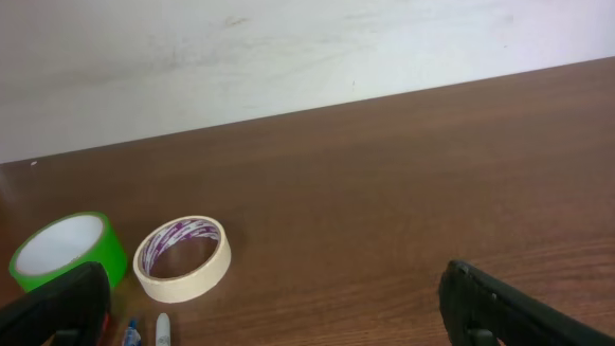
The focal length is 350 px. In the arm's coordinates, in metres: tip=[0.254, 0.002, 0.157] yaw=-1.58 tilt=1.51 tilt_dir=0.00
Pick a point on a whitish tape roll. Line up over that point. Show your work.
Whitish tape roll: pixel (176, 289)
Spot straight below the gripper: below the picture
Offset right in the picture ≈ -0.114 m
Offset up in the picture ≈ 0.135 m
Picture right, in the arm's axes = (cos(yaw), sin(yaw)) = (cos(-1.58), sin(-1.58)) = (-0.009, -1.000)
Picture up, in the arm's axes = (-sin(yaw), cos(yaw)) = (1.000, -0.009)
Move = offset right · picture right + offset up · picture up = -0.114 · (-0.009, -1.000) + 0.135 · (1.000, -0.009) = (0.136, 0.113) m
New position = tip + move = (0.254, 0.002) + (0.136, 0.113) = (0.390, 0.115) m
Length of the move = √(0.136² + 0.113²) = 0.177 m
Lined up already (within 0.02 m)? 0.177 ≥ 0.02, so no
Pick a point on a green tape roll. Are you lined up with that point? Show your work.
Green tape roll: pixel (77, 240)
Spot straight below the gripper: below the picture
Offset right in the picture ≈ -0.237 m
Offset up in the picture ≈ 0.202 m
Picture right, in the arm's axes = (cos(yaw), sin(yaw)) = (cos(-1.58), sin(-1.58)) = (-0.009, -1.000)
Picture up, in the arm's axes = (-sin(yaw), cos(yaw)) = (1.000, -0.009)
Move = offset right · picture right + offset up · picture up = -0.237 · (-0.009, -1.000) + 0.202 · (1.000, -0.009) = (0.204, 0.235) m
New position = tip + move = (0.254, 0.002) + (0.204, 0.235) = (0.458, 0.237) m
Length of the move = √(0.204² + 0.235²) = 0.311 m
Lined up (within 0.02 m)? 0.311 ≥ 0.02, so no
